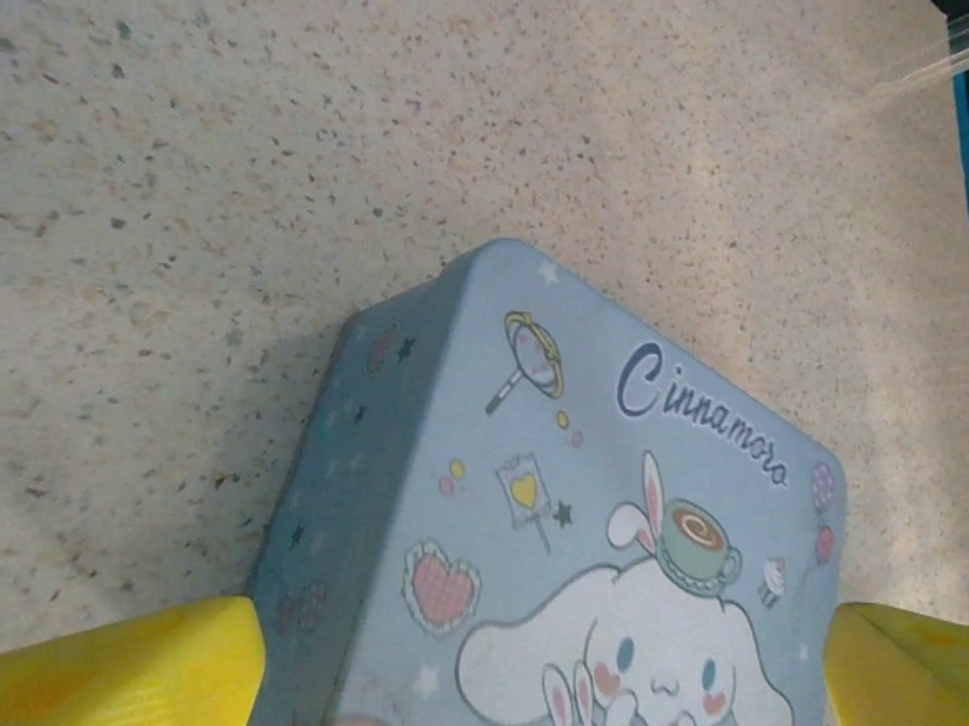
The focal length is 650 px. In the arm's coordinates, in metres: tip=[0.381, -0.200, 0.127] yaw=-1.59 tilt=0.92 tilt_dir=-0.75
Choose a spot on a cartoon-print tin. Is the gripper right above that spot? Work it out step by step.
Cartoon-print tin: at (550, 570)
Going straight down, the gripper lands at: (405, 601)
Error right in the image ≈ 0.036 m
Error up in the image ≈ 0.004 m
Image right, in the arm's axes = (cos(yaw), sin(yaw)) = (cos(-1.59), sin(-1.59)) = (-0.019, -1.000)
Image up, in the arm's axes = (-sin(yaw), cos(yaw)) = (1.000, -0.019)
Move = error right * image right + error up * image up = 0.036 * (-0.019, -1.000) + 0.004 * (1.000, -0.019) = (0.003, -0.036) m
Target = tip + move = (0.381, -0.200) + (0.003, -0.036) = (0.384, -0.236) m
Length of the move = sqrt(0.003^2 + (-0.036)^2) = 0.036 m
Lined up (within 0.02 m)? 0.036 >= 0.02, so no
